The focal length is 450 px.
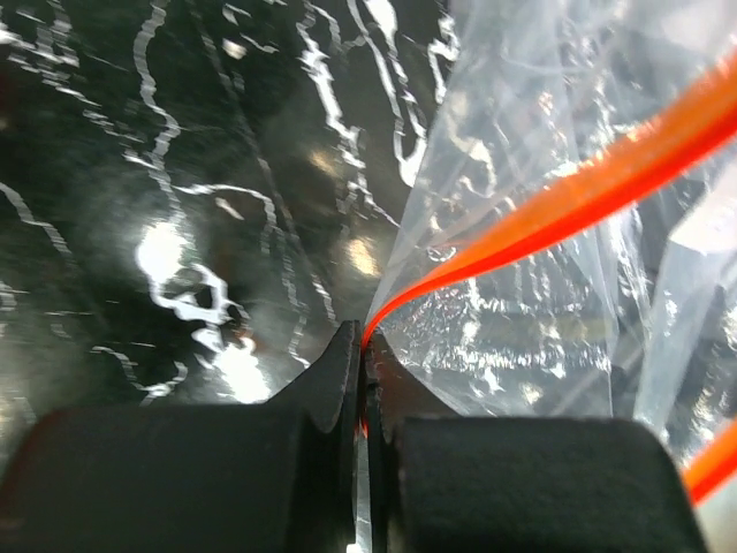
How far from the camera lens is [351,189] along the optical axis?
0.22 m

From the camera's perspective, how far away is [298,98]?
0.651 ft

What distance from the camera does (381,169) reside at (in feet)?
0.74

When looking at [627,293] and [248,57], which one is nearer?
[248,57]

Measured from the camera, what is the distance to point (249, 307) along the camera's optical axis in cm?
19.4

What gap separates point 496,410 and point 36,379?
0.786ft

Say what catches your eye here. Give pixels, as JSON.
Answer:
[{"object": "orange zipper", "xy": [576, 196]}]

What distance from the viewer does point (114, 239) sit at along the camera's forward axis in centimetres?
16.5

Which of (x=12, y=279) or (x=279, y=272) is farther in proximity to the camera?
(x=279, y=272)

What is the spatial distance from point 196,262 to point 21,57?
87 mm

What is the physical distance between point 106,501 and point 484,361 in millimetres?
261

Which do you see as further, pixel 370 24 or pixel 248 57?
pixel 370 24

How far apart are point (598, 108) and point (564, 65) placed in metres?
0.04

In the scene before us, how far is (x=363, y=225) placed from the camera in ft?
0.72

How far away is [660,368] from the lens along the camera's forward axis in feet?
1.25

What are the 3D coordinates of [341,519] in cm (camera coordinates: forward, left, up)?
(7.0, 0.5, -3.8)

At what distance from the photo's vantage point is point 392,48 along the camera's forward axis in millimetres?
222

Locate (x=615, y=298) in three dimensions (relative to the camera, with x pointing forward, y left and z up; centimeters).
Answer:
(34.5, -19.0, -1.4)
